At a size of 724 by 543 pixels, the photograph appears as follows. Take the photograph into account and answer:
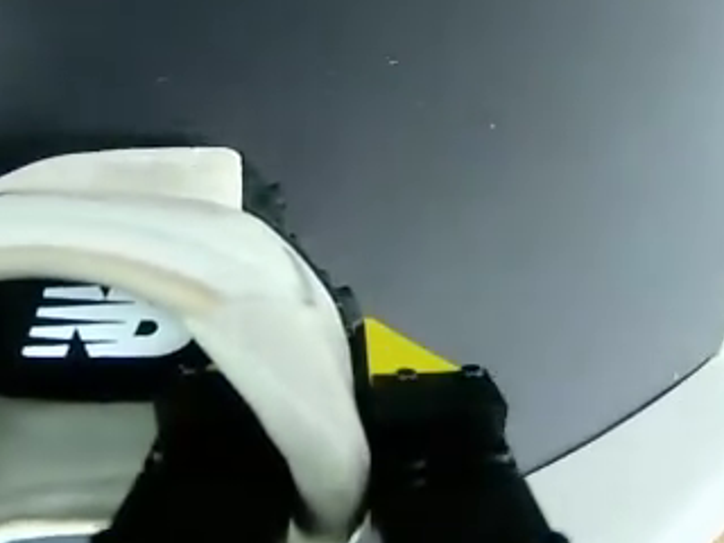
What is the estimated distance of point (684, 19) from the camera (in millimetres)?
237

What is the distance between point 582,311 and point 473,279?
0.10 meters

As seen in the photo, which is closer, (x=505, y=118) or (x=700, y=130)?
(x=505, y=118)

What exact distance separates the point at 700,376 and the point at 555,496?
0.775 ft

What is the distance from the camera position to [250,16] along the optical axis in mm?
156

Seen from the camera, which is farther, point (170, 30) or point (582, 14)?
point (582, 14)

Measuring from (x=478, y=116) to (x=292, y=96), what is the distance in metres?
0.09

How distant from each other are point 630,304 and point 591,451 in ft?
0.46

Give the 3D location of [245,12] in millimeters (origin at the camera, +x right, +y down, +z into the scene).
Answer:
(-43, -95, 154)

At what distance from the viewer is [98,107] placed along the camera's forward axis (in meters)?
0.15

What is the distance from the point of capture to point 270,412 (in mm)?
75

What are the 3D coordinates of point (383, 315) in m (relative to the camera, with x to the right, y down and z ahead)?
(0.010, 0.022, 0.231)

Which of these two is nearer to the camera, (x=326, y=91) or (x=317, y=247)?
(x=326, y=91)

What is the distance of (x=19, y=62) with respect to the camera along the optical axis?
132 mm

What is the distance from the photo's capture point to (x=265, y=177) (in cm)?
18.3

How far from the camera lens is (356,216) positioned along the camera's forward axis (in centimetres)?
20.4

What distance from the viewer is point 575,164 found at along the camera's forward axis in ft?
0.79

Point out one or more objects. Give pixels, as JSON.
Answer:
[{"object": "dark insole", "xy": [80, 331]}, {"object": "heel collar", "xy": [274, 347]}]
